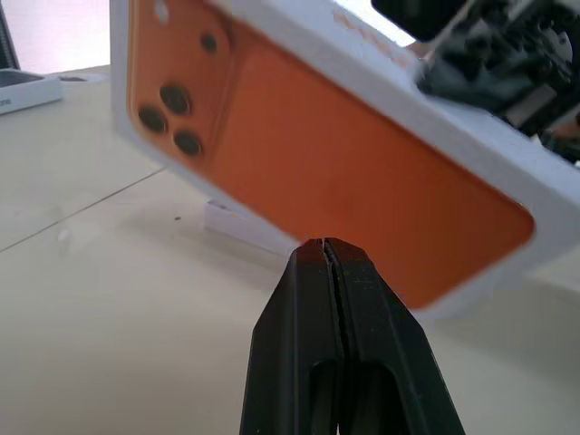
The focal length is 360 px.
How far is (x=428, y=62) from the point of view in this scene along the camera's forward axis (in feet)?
0.348

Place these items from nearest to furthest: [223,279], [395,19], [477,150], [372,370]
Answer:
[372,370], [477,150], [395,19], [223,279]

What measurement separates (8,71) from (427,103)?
611 mm

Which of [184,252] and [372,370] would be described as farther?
[184,252]

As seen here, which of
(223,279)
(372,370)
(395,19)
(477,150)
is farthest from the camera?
(223,279)

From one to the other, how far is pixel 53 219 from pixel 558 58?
314mm

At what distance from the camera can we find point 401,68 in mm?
115

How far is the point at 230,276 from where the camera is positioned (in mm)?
228

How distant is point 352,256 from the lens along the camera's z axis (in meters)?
0.079

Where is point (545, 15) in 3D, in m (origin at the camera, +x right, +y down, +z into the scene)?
(0.099, -0.080, 0.138)

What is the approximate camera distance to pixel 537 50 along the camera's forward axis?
13.0cm

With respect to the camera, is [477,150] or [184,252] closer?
[477,150]

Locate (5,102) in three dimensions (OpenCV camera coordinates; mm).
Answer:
(-349, -144, 429)

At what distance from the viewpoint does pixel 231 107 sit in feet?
0.433

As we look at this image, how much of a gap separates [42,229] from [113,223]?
0.047 metres

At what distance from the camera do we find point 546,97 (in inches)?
5.56

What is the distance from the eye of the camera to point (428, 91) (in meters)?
0.108

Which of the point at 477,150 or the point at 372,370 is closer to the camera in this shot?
the point at 372,370

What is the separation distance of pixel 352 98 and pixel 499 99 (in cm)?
5.8

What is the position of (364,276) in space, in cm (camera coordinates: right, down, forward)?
(1.4, 1.1, 7.1)

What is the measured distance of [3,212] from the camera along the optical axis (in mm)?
264

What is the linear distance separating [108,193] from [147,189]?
31 mm
